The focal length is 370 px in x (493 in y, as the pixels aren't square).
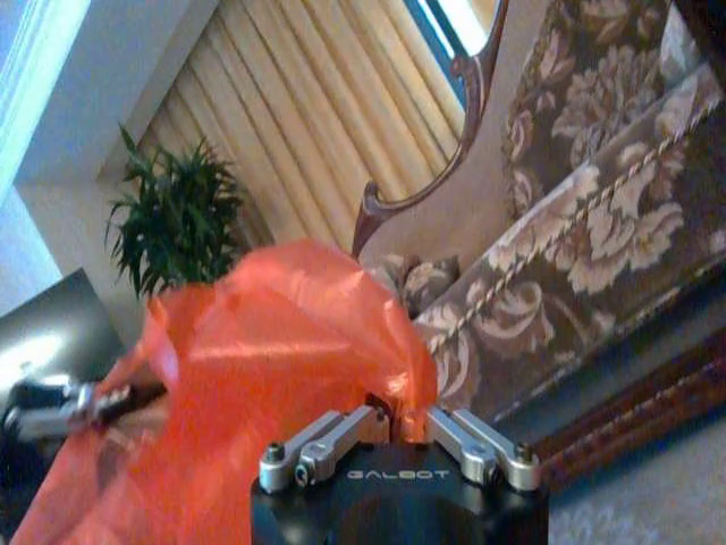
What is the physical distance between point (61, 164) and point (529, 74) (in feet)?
9.095

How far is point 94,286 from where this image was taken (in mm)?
2331

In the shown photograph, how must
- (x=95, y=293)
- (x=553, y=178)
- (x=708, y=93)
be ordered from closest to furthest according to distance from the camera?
(x=708, y=93)
(x=553, y=178)
(x=95, y=293)

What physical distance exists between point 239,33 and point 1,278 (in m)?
1.956

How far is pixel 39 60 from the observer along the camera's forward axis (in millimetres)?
1975

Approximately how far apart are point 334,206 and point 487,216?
3.960 feet

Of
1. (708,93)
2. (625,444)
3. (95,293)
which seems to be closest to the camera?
(708,93)

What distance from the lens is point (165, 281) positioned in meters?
2.089

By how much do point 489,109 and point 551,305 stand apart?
1.064 metres

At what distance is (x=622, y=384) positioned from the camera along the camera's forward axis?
2.421ft

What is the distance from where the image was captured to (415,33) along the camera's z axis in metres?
2.099

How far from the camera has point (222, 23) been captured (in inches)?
100.61

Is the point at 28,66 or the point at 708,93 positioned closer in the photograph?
the point at 708,93

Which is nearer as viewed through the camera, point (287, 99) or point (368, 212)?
point (368, 212)

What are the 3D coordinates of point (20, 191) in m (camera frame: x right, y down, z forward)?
(-2.129, -0.410, 2.254)

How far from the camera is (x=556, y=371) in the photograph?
0.682 meters

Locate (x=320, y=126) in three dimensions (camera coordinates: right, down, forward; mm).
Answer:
(-303, -747, 2395)

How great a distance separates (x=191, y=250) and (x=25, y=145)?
110.9 centimetres

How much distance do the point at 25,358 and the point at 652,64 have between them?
2.950m

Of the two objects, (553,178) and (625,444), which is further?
(553,178)

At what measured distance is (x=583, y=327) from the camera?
0.657 m

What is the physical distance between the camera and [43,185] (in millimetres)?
2356

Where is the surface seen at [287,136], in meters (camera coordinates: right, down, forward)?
(-0.535, -0.723, 2.481)
